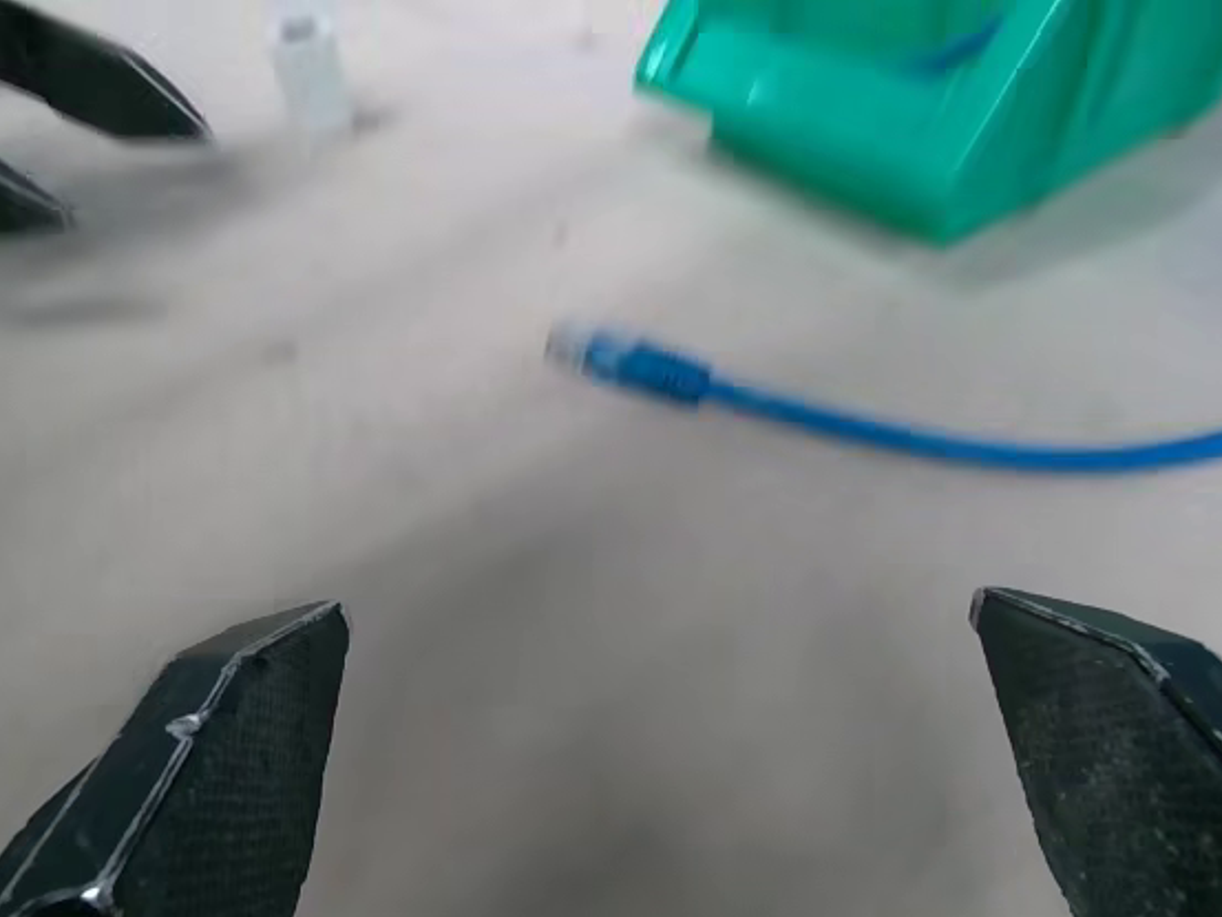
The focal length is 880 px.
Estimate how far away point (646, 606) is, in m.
0.147
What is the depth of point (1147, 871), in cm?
7.0
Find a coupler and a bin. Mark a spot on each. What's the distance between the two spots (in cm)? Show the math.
Coupler: at (310, 65), depth ≈ 29.0 cm
Bin: at (880, 153), depth ≈ 22.7 cm
Difference in the image plane ≈ 17.9 cm
Depth difference = 29.0 - 22.7 = 6.3 cm
Total distance = √(difference in the image plane² + depth difference²) = √(17.9² + 6.3²) = 19.0 cm
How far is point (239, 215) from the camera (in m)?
0.271
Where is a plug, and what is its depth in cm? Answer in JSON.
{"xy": [626, 363], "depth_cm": 19.6}
